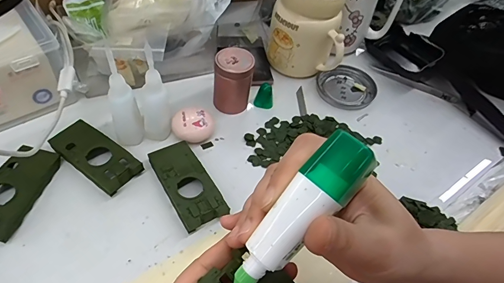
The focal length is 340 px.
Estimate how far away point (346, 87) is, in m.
0.453
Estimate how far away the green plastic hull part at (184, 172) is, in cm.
35.1
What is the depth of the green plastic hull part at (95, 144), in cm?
36.4
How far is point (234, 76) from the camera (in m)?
0.385
